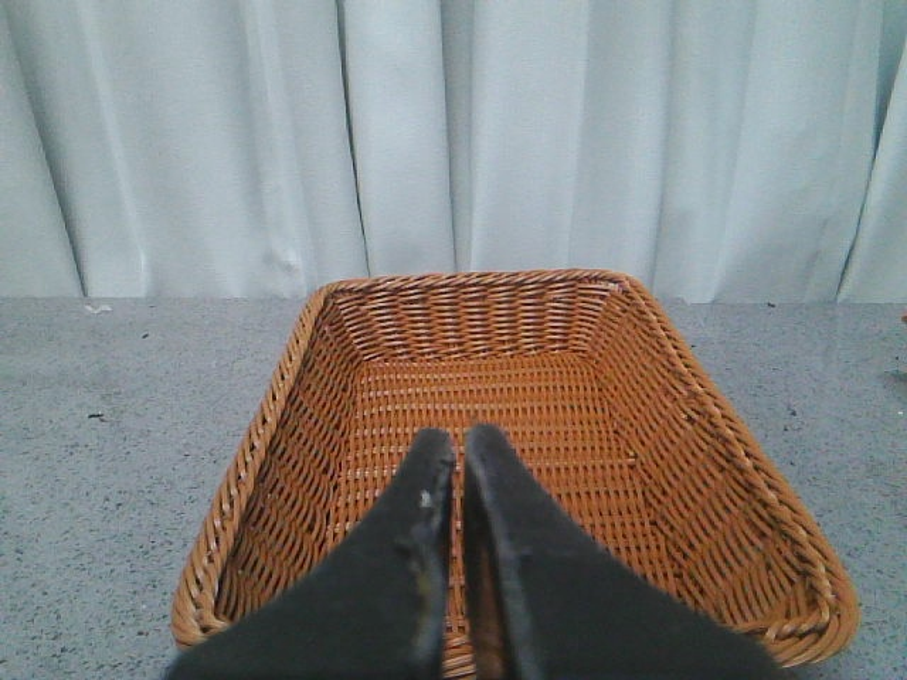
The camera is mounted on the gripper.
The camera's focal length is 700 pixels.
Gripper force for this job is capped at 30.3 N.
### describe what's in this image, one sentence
Two dark gripper fingers reach over a brown wicker basket on a speckled grey surface, with a pale curtain behind it.

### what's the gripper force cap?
30.3 N

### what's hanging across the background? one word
Curtain

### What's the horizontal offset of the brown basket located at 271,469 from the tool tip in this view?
3.3 inches left

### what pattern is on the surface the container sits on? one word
Speckled

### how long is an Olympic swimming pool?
50 metres

